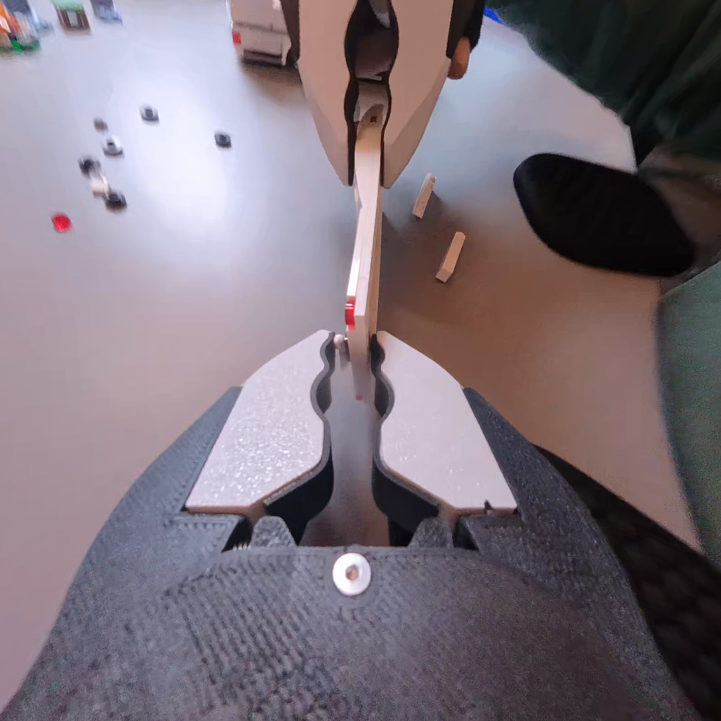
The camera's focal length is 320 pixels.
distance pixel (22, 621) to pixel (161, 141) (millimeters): 256
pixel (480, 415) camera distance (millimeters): 86
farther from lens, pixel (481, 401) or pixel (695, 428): pixel (695, 428)
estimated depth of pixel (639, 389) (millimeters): 235
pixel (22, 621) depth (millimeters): 104
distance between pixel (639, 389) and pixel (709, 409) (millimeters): 37
